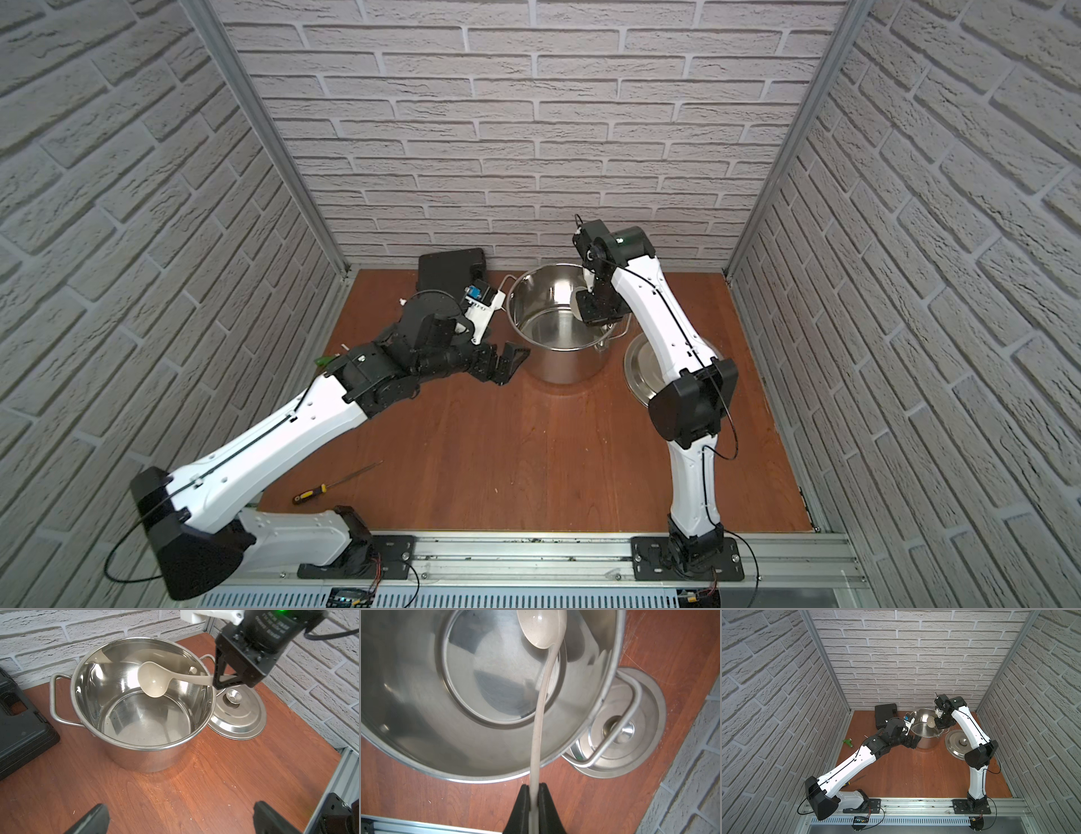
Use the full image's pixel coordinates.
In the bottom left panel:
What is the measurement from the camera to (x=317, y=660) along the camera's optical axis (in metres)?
0.483

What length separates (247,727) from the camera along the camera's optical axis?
1.568 feet

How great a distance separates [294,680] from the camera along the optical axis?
1.816 ft

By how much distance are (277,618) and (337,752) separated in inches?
24.07

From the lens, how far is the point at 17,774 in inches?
12.83

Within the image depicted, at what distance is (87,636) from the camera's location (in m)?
0.454

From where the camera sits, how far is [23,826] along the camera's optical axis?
0.292 metres

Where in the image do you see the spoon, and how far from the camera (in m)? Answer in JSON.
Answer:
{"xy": [153, 680], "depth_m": 0.345}

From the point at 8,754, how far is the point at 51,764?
7.2cm

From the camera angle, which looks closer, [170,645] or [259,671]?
[259,671]

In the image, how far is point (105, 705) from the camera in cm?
39.4

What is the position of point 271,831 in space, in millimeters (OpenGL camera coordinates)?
(46, -51, -76)

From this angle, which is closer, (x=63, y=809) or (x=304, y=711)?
(x=63, y=809)

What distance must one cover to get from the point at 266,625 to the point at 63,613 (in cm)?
46.9

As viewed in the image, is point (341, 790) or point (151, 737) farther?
point (341, 790)

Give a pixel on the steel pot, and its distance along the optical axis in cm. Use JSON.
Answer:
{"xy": [151, 759], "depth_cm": 28.4}

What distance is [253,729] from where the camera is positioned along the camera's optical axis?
1.580ft

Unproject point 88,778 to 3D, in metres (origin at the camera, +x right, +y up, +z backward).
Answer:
(-0.201, -0.118, -0.345)

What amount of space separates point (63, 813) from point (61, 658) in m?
0.390
